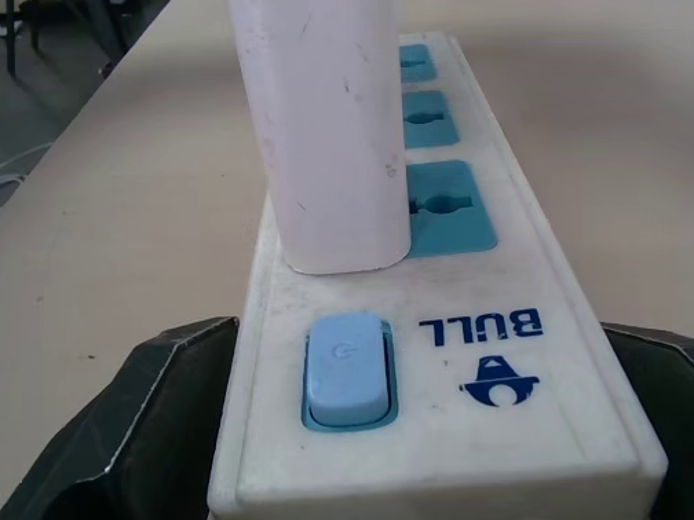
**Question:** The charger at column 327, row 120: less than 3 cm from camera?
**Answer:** No

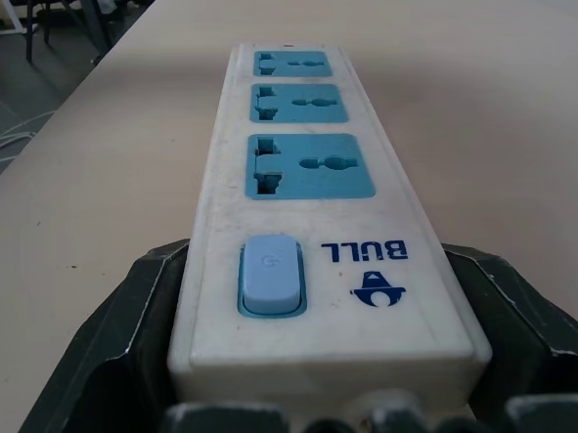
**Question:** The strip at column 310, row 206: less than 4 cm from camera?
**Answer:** No

